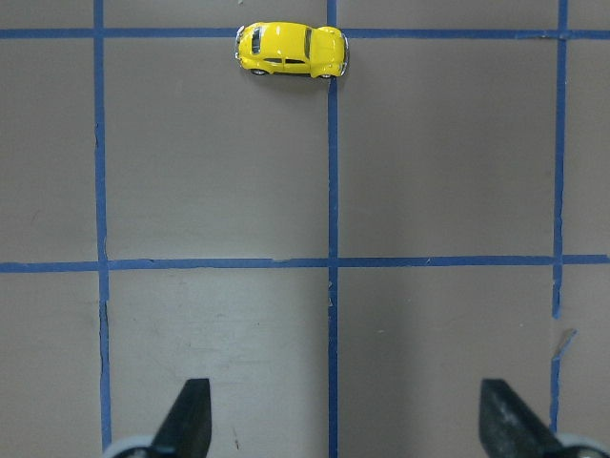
left or right from the jaws to the car = Left.
end effector approach offset of the car = 28 cm.
